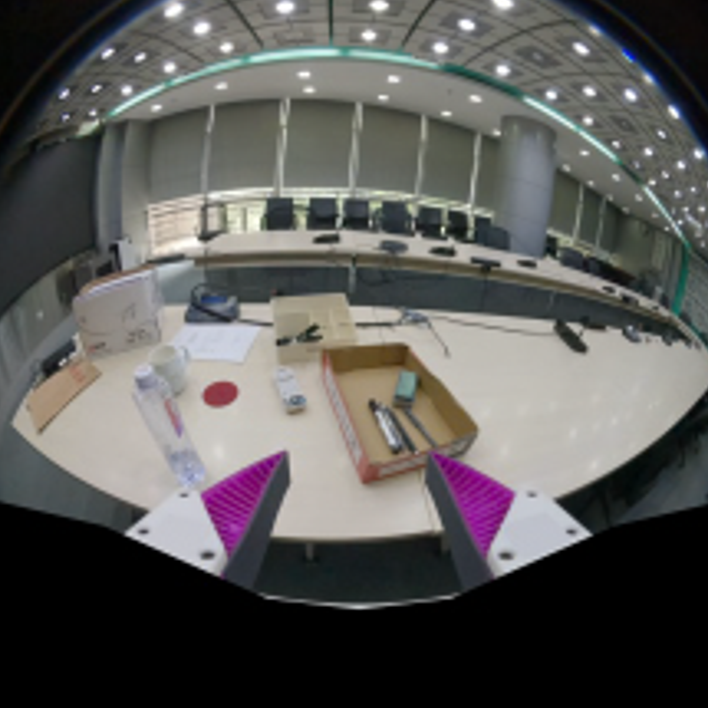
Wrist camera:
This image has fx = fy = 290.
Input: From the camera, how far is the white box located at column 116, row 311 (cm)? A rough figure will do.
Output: 65 cm.
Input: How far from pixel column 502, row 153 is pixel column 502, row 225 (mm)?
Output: 1352 mm.
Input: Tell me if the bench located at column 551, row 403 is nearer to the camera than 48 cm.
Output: No.
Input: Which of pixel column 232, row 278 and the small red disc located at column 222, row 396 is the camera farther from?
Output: Pixel column 232, row 278.
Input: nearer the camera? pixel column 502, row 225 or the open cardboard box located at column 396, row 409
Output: The open cardboard box located at column 396, row 409.
